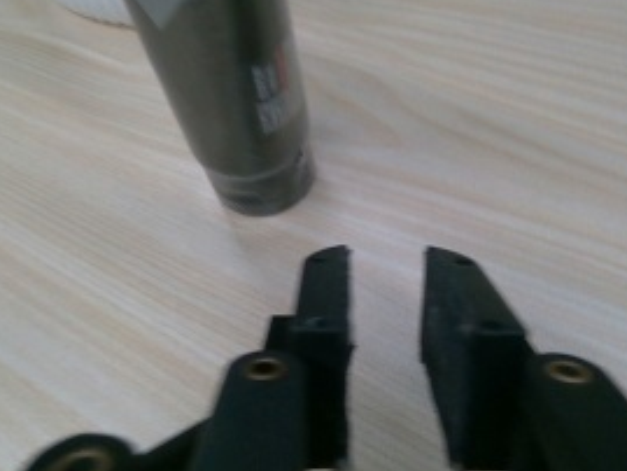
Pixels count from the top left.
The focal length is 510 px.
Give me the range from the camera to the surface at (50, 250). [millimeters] The camera is 180 millimeters from the surface at (50, 250).
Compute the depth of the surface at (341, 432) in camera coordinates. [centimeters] It's roughly 8 centimeters from the lens.
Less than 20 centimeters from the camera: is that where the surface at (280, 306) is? Yes
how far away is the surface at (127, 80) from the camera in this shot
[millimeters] I'd estimate 223 millimeters.
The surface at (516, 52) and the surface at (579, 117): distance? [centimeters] 4 centimeters or so.
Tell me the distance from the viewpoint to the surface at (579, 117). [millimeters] About 181 millimeters from the camera.
